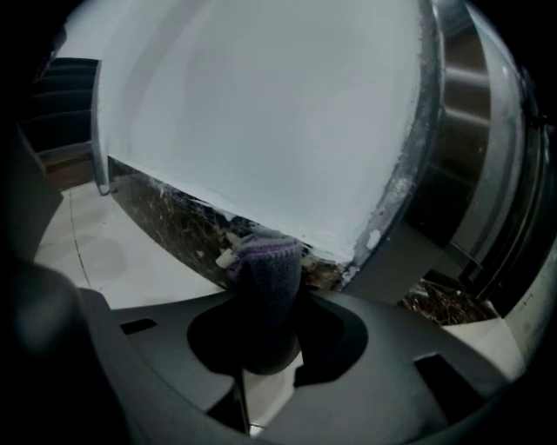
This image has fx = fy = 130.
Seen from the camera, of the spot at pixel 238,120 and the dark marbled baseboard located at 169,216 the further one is the dark marbled baseboard located at 169,216.
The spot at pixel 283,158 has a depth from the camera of 0.097 meters.
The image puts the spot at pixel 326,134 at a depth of 0.083 meters.
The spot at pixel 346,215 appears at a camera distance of 0.097 meters.
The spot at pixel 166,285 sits 0.179 meters from the camera.
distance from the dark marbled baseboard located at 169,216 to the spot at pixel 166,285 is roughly 0.144 meters
